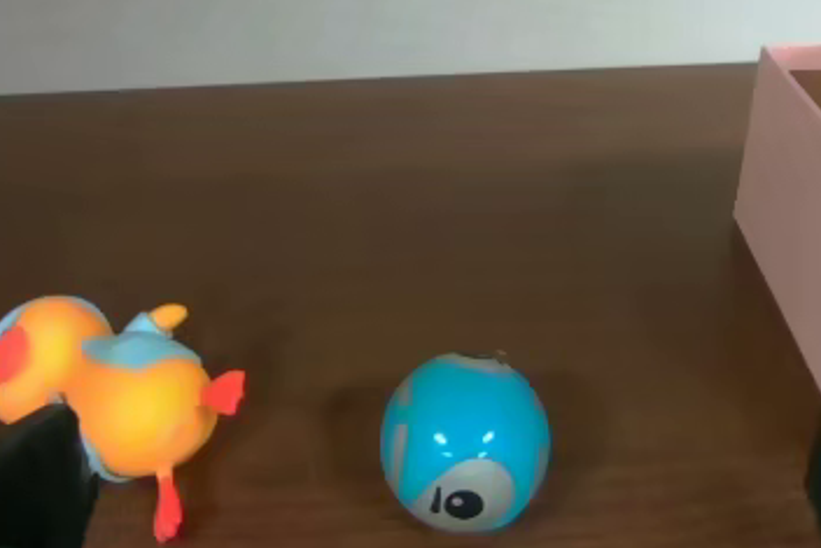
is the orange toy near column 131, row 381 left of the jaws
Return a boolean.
true

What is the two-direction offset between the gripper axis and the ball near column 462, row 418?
Move 0.2 centimetres right and 10.6 centimetres down.

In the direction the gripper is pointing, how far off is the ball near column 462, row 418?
11.4 centimetres along the approach axis.

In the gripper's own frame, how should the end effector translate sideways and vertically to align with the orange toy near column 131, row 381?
It's 11.8 centimetres left and 11.5 centimetres down.

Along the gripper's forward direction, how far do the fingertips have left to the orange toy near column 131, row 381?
14.1 centimetres more.

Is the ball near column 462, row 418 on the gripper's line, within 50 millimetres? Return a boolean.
false

